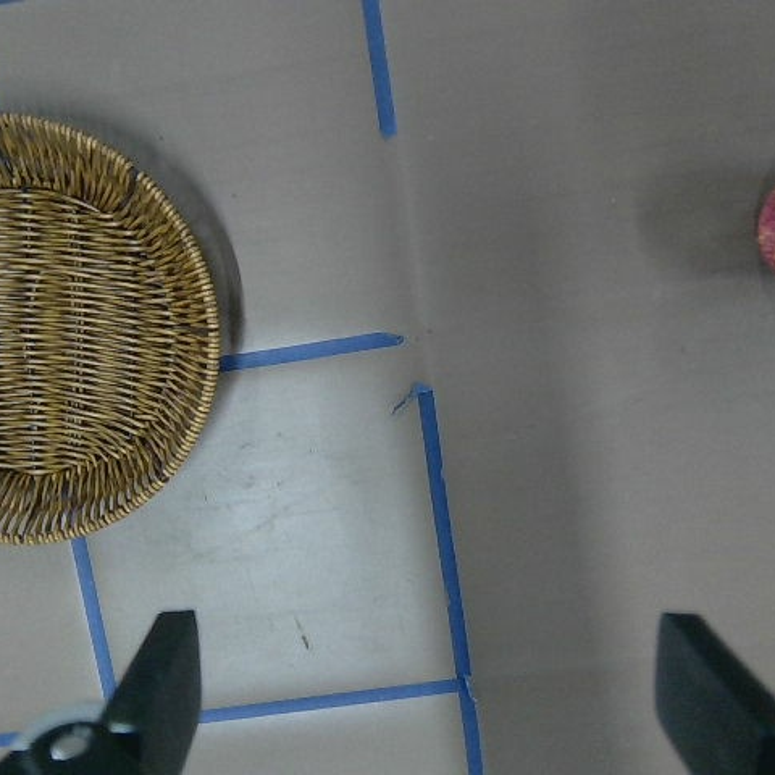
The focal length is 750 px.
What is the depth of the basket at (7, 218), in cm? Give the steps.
Physical span ≈ 23.9 cm
Opposite edges: (24, 117), (24, 543)
Span in the image = 543 − 117 = 426 px
Depth = focal length × physical span ÷ span in the image = 750 × 23.9 ÷ 426 = 42.1 cm
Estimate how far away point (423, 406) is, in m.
0.461
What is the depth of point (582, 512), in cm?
47.0
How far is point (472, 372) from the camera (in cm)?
45.7
